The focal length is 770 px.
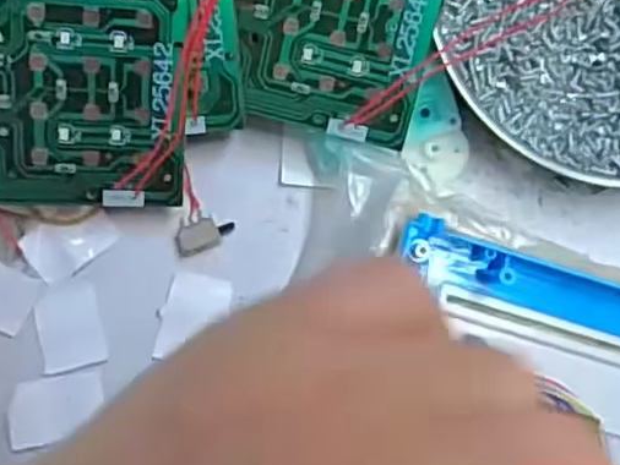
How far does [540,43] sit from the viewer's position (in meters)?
0.26

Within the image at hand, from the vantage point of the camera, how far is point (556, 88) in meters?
0.26

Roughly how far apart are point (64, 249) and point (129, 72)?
0.07 metres

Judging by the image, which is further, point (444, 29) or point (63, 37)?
point (444, 29)

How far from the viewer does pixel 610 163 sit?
0.25 m

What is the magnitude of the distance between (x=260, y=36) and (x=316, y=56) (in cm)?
1.9

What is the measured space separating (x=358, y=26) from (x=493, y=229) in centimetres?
7.7

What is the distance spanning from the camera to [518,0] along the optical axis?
258 millimetres

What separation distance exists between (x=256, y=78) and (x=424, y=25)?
2.18 inches

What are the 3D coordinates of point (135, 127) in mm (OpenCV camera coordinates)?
(-54, -33, 240)

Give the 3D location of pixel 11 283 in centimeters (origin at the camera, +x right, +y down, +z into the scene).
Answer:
(-9.8, 1.6, 25.8)

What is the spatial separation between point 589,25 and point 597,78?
0.02m

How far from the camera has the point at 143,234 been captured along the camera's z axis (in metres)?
0.26

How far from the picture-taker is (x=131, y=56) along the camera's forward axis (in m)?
0.23

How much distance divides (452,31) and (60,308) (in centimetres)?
16.0

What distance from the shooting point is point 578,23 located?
0.26 meters

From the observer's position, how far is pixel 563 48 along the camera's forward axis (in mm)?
259

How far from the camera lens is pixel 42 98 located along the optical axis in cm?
23.2

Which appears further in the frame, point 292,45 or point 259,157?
point 259,157

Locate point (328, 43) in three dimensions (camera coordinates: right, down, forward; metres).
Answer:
(0.006, -0.059, 0.237)

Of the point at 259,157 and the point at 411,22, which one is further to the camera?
the point at 259,157
